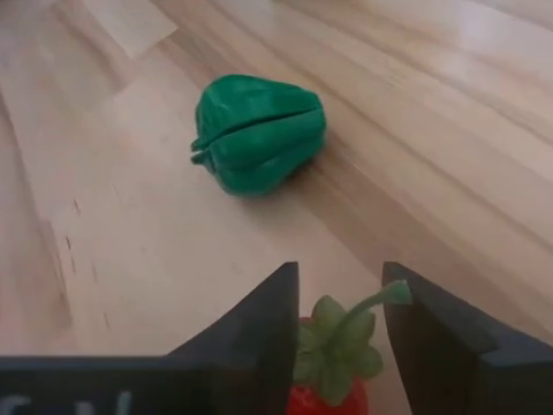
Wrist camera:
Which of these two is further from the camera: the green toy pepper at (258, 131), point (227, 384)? the green toy pepper at (258, 131)
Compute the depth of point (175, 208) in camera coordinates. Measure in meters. 0.19 m
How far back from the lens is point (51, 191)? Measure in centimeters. 23 cm
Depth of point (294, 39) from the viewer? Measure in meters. 0.23 m
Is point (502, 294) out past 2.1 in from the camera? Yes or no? yes
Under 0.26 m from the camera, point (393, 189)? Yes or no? yes
